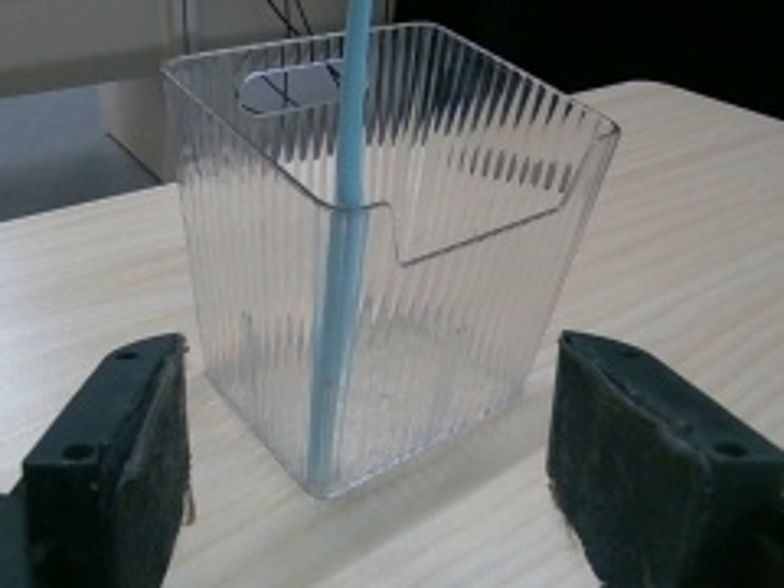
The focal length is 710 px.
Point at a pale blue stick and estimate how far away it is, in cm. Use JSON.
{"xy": [344, 220], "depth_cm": 15.6}
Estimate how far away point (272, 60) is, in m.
0.22
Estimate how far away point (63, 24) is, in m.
1.32
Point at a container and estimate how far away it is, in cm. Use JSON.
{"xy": [387, 249], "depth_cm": 16.8}
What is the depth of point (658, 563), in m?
0.07
